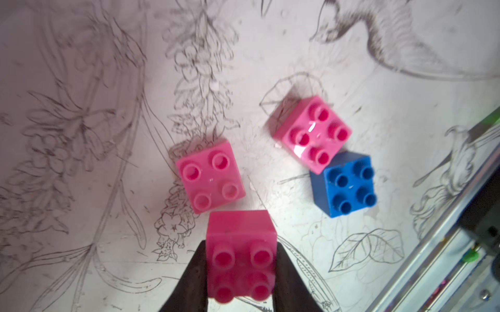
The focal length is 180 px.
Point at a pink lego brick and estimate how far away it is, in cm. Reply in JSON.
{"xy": [313, 133], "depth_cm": 10.0}
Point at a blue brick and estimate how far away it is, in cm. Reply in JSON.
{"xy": [342, 186], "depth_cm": 10.3}
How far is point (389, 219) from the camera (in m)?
0.139
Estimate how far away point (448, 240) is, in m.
0.146
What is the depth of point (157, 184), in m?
0.114
